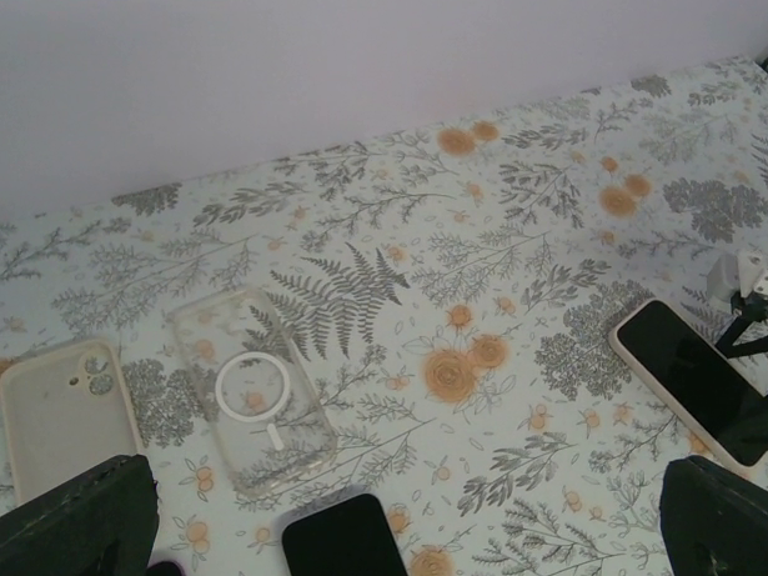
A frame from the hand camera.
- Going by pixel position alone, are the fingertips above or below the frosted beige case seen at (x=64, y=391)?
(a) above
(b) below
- (b)
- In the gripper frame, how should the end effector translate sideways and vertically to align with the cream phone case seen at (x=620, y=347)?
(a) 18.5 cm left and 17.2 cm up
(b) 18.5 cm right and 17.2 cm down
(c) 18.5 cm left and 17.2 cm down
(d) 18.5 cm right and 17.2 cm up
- (b)
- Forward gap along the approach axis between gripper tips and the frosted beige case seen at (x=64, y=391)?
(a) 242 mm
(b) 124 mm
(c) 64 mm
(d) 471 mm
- (a)
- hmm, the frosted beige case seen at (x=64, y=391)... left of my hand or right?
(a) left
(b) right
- (a)
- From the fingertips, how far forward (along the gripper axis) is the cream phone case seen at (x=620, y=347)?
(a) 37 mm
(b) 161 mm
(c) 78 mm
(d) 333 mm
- (d)
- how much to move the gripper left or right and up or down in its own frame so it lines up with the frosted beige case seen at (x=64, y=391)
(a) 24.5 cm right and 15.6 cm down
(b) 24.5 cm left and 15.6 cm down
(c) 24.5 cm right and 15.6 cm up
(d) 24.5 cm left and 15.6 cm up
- (b)
